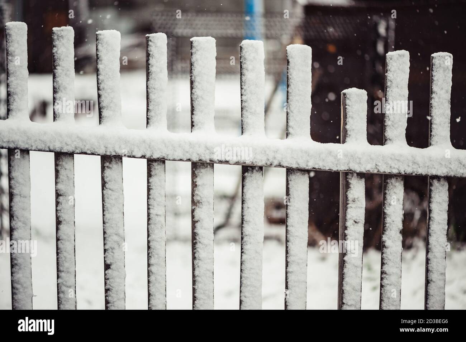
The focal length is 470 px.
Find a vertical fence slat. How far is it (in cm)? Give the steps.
Location: (19, 164)
Edges: (14, 22), (21, 308)
Apparent span = √((21 − 14)² + (308 − 22)²) = 286 px
Real span ≈ 62.0 cm
Distance from the camera = focal length × real span ÷ apparent span = 470 × 62.0 ÷ 286 = 101.9 cm
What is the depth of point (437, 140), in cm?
98.3
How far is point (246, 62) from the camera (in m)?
0.957
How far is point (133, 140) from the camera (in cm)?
96.1
